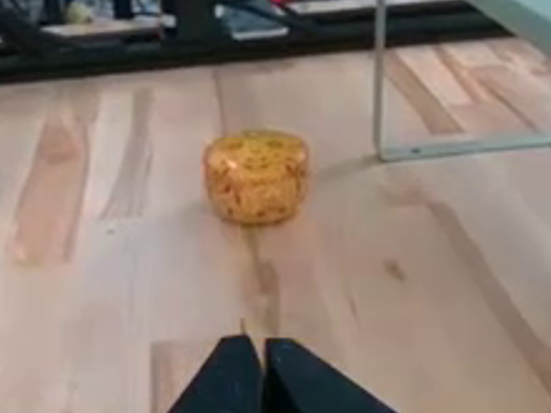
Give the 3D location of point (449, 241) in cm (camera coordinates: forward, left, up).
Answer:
(45.5, -9.3, -2.0)

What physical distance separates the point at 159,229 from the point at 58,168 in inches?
4.91

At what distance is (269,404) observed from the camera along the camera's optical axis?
0.090 meters

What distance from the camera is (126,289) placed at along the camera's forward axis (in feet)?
1.392

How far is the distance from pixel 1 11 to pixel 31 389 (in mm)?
468

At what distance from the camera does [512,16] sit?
1.044 feet

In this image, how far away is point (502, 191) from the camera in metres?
0.503

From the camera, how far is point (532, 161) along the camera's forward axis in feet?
1.777

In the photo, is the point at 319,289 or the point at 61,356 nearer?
the point at 61,356

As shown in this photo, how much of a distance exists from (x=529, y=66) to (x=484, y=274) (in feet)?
1.071

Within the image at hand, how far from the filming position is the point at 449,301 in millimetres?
404

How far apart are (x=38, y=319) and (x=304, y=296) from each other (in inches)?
5.28

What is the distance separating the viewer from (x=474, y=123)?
0.596m

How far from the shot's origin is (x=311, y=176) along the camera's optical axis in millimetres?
532

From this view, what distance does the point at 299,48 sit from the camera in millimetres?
756

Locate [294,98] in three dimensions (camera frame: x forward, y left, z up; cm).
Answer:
(66.2, -1.3, 8.5)

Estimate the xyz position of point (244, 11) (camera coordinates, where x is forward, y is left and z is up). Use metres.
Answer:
(0.782, 0.032, 0.183)

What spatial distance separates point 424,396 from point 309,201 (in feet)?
0.603

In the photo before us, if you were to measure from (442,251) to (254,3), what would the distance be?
16.42 inches
